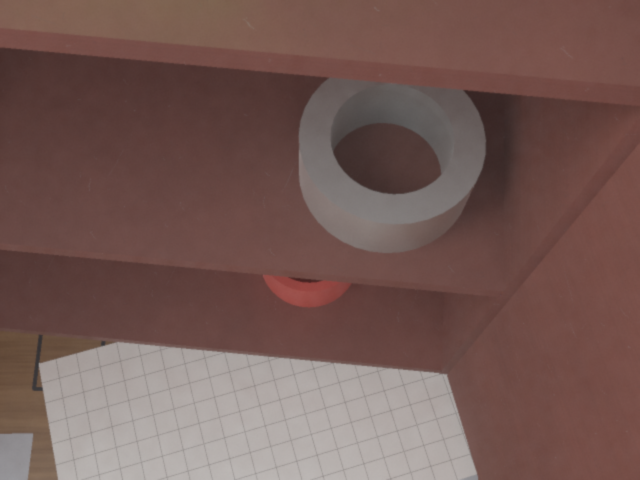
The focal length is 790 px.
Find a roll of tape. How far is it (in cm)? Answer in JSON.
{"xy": [377, 211], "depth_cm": 46.5}
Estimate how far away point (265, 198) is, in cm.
51.9
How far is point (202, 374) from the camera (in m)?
0.724
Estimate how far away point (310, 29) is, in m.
0.286
